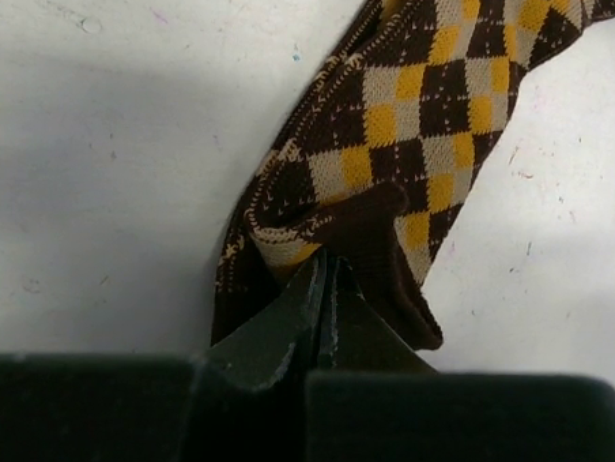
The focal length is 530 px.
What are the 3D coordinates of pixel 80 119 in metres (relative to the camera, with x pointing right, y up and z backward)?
(-0.046, 0.023, -0.112)

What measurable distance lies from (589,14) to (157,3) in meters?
0.19

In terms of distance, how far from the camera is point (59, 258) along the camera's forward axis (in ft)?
0.38

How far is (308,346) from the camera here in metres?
0.09

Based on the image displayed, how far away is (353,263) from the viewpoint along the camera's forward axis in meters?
0.15

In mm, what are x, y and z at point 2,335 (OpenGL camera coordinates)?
(-62, -21, -113)

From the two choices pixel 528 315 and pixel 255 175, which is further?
pixel 528 315

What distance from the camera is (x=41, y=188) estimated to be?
0.363ft

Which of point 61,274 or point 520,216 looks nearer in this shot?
point 61,274

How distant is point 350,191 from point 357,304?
5.3cm

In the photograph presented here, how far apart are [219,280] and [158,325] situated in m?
0.02

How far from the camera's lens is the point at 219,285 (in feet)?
0.46

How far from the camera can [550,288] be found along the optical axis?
0.889ft

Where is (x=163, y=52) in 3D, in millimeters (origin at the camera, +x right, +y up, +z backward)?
(-32, 40, -119)

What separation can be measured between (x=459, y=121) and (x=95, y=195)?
0.371 ft

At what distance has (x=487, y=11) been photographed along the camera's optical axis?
0.17m

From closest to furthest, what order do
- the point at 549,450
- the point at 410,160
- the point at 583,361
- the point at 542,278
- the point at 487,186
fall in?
the point at 549,450 → the point at 410,160 → the point at 487,186 → the point at 542,278 → the point at 583,361

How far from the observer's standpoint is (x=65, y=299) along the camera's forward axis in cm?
11.9

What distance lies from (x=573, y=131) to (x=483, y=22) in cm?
11.2

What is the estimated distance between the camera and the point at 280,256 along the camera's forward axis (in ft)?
0.45

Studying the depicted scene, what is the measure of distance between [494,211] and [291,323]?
5.91 inches

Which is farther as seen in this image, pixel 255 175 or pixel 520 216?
pixel 520 216

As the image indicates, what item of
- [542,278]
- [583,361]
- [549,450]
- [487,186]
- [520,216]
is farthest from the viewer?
[583,361]
